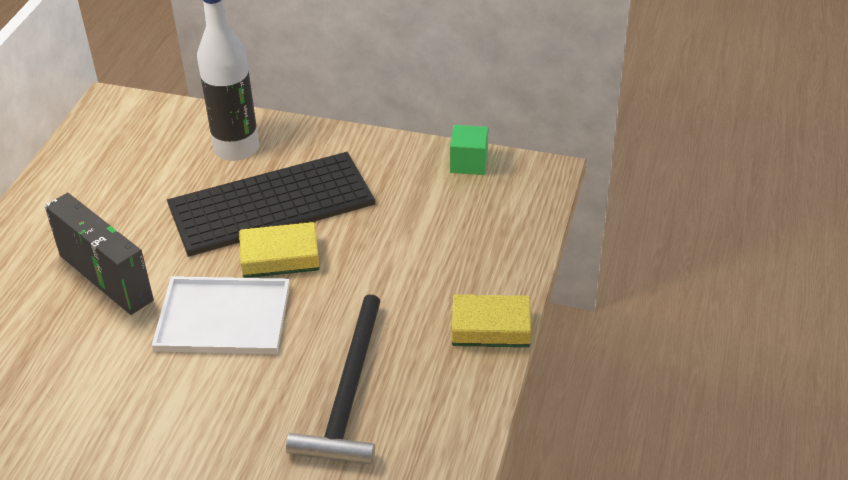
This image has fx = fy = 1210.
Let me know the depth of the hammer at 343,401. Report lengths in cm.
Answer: 158
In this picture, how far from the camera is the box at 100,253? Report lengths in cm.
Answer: 169
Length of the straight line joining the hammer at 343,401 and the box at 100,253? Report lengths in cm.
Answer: 41
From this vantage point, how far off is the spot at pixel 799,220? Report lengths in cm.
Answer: 292
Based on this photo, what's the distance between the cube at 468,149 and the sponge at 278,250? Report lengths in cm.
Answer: 35
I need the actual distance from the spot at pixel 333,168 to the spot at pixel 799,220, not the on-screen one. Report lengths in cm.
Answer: 144
